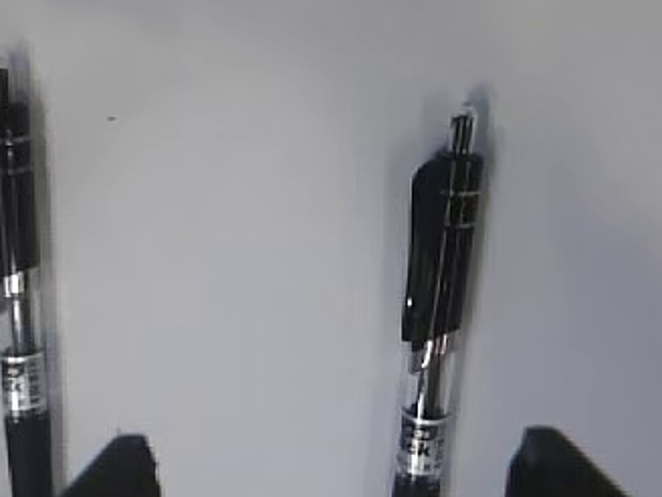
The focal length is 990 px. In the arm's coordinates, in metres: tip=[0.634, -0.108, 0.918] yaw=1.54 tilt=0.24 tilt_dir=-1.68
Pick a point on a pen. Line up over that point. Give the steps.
Pen: pixel (445, 184)
Going straight down, the gripper lands at: (437, 165)
Error right in the picture: about 0.002 m
Error up in the picture: about -0.004 m
Picture right, in the arm's axes = (cos(yaw), sin(yaw)) = (cos(1.54), sin(1.54)) = (0.031, 1.000)
Picture up, in the arm's axes = (-sin(yaw), cos(yaw)) = (-1.000, 0.031)
Move = error right * picture right + error up * picture up = 0.002 * (0.031, 1.000) + (-0.004) * (-1.000, 0.031) = (0.004, 0.002) m
Goal = tip + move = (0.634, -0.108) + (0.004, 0.002) = (0.638, -0.106) m
Distance to move = sqrt(0.004^2 + 0.002^2) = 0.004 m
Lined up before the move (within 0.02 m)? 0.004 < 0.02, so yes
